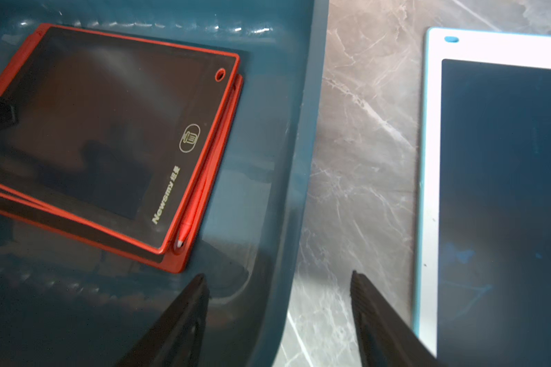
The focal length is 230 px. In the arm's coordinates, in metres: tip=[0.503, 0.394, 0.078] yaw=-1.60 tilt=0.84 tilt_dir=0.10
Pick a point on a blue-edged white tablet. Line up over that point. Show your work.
Blue-edged white tablet: at (531, 167)
Spot straight below the gripper: (282, 287)
Gap right in the image ≈ 0.154 m
Gap up in the image ≈ 0.063 m
Image right, in the arm's axes = (cos(yaw), sin(yaw)) = (cos(-1.60), sin(-1.60)) = (-0.029, -1.000)
Image up, in the arm's axes = (-sin(yaw), cos(yaw)) = (1.000, -0.029)
Move = gap right × image right + gap up × image up = 0.154 × (-0.029, -1.000) + 0.063 × (1.000, -0.029) = (0.059, -0.156) m
Goal = tip + move = (0.503, 0.394) + (0.059, -0.156) = (0.562, 0.238) m
Length of the move = √(0.059² + (-0.156)²) = 0.167 m
Lined up before the move (within 0.02 m)? 0.167 ≥ 0.02, so no
